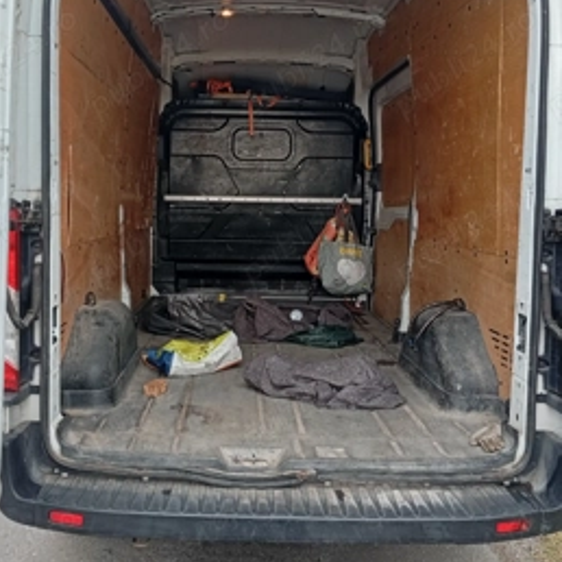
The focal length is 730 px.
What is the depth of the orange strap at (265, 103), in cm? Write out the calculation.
Edge pixels: (277, 96), (248, 134)
Physical size ≈ 37.0 cm
Size in pixels = sqrt((277 - 248)^2 + (134 - 96)^2) = 48 px
Distance from the camera = focal length * physical size / size in pixels = 730 * 37.0 / 48 = 562.7 cm
